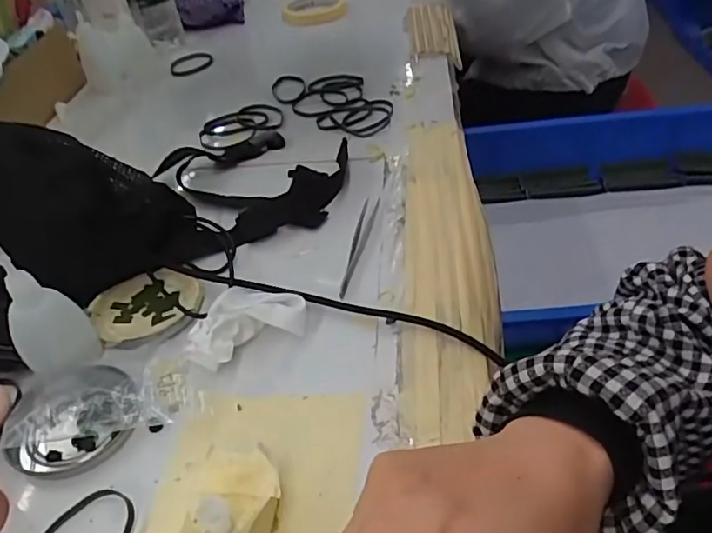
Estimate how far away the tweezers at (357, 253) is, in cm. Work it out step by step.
Opposite edges: (377, 197), (339, 297)
Real size parallel to the image plane ≈ 8.6 cm
Apparent size = √((377 - 339)² + (297 - 197)²) = 107 px
Focal length ≈ 570 px
Depth = focal length × real size / apparent size = 570 × 8.6 / 107 = 45.8 cm
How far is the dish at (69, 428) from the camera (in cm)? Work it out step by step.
Opposite edges: (6, 422), (137, 421)
Real size parallel to the image plane ≈ 8.0 cm
Apparent size = √((137 - 6)² + (422 - 421)²) = 131 px
Depth = focal length × real size / apparent size = 570 × 8.0 / 131 = 34.8 cm
